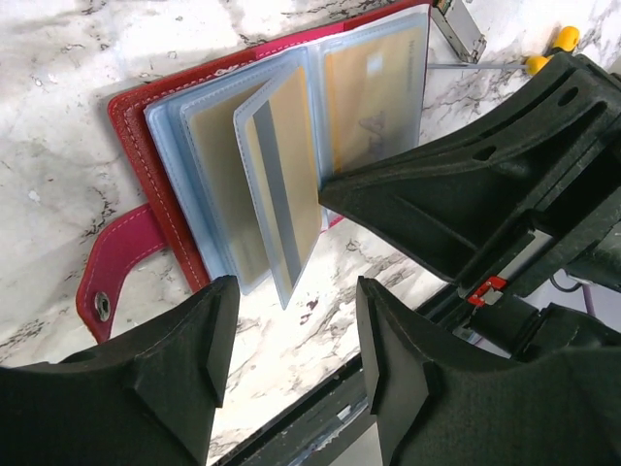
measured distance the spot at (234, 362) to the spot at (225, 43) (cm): 17.0
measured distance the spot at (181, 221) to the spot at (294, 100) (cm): 6.7
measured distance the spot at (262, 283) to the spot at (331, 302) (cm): 7.0
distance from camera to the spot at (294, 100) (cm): 15.3
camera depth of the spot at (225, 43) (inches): 5.4
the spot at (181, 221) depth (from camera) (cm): 15.3
